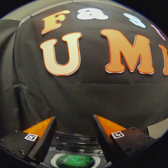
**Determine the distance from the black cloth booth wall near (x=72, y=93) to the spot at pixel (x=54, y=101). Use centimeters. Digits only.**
18.7

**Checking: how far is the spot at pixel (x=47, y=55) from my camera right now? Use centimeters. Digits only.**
47.0

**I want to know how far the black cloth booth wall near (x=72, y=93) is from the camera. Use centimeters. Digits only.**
52.7

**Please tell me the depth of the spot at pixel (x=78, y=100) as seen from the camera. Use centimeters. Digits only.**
53.4

